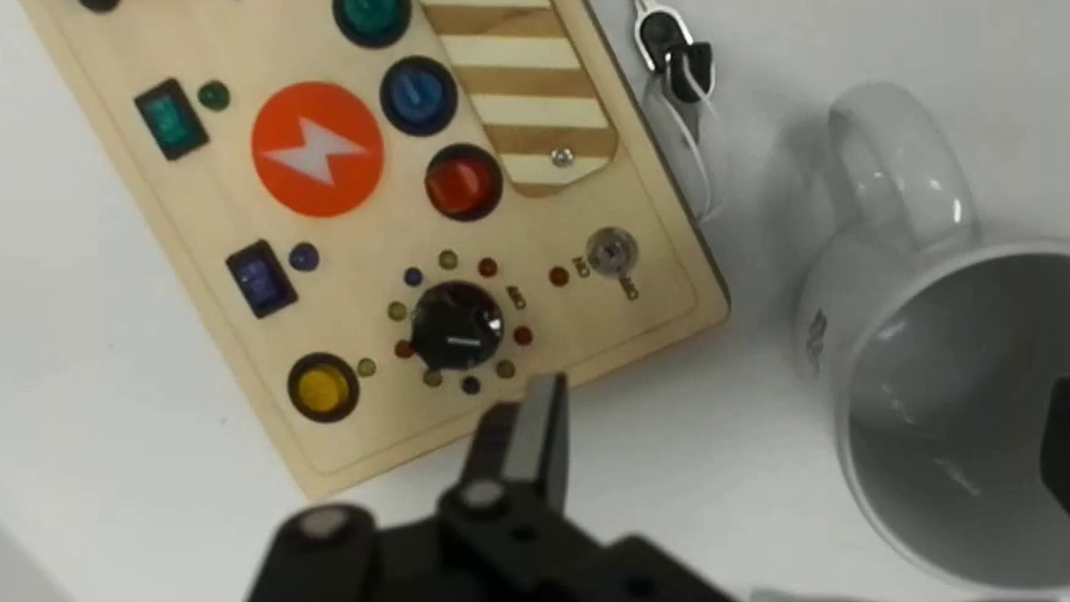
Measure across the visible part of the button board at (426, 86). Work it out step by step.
True size ~ 14.7 cm
Edges: (149, 223), (585, 8)
Size in pixels = sqrt((585 - 149)**2 + (223 - 8)**2) = 486 px
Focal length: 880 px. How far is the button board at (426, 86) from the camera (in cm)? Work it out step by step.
Distance from the camera = focal length * true size / size in pixels = 880 * 14.7 / 486 = 26.6 cm
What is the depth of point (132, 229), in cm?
30.1
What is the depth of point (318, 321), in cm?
27.0
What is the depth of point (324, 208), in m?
0.263
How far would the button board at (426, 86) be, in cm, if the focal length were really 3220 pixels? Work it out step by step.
Distance from the camera = focal length * true size / size in pixels = 3220 * 14.7 / 486 = 97.4 cm
